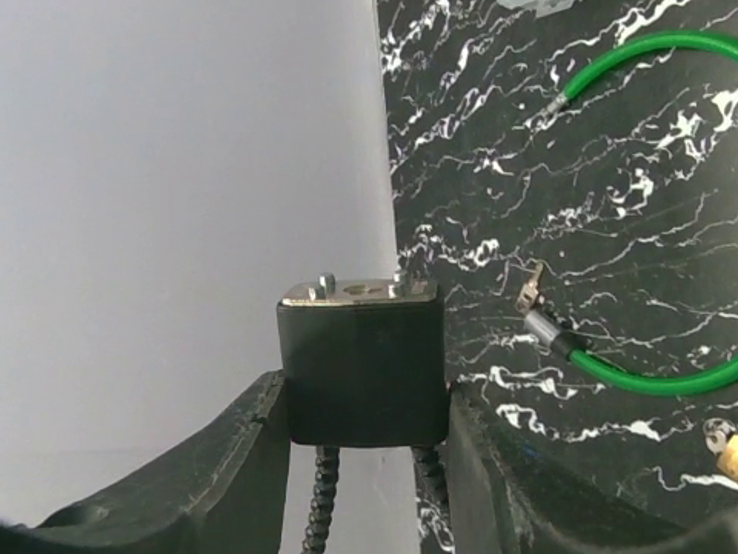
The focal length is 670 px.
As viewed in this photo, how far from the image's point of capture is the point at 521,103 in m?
0.65

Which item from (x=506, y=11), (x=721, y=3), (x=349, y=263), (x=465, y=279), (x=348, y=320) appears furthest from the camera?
(x=349, y=263)

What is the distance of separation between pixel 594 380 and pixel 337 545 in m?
0.39

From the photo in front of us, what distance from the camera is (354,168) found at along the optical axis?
2.886 feet

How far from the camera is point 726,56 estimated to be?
46.4cm

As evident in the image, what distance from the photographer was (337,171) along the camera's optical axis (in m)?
0.87

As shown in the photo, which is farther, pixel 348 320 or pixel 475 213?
pixel 475 213

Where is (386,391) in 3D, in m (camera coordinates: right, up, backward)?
(0.004, -0.023, -0.130)

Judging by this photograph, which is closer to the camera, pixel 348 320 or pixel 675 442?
pixel 348 320

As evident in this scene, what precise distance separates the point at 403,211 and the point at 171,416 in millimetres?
370

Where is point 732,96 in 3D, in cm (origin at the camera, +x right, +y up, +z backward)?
(25.1, 12.4, -45.9)

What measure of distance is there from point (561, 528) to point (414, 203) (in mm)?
768

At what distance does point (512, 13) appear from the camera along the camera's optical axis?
66.7 cm

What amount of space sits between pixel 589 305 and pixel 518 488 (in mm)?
516

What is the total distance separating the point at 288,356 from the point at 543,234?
523 mm

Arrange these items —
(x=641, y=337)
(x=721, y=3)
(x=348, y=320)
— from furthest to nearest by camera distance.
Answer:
(x=641, y=337) → (x=721, y=3) → (x=348, y=320)

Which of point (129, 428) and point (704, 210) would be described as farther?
point (129, 428)

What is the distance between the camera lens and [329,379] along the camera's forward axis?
0.430 ft

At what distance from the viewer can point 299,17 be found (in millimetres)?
882

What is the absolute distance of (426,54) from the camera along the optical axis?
805 millimetres

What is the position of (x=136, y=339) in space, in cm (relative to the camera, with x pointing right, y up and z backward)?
(-24.9, -6.7, -71.3)

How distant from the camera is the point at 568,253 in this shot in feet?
1.95

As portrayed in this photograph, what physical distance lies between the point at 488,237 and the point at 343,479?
34.1 cm
